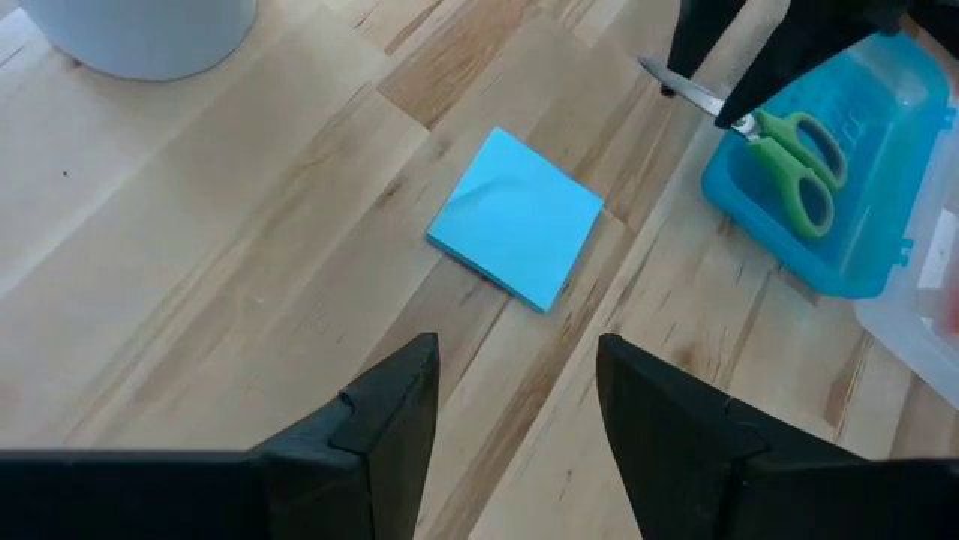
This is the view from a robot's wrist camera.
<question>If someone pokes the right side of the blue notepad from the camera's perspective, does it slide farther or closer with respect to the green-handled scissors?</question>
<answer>farther</answer>
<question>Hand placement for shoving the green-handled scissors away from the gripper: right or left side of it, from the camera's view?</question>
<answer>left</answer>
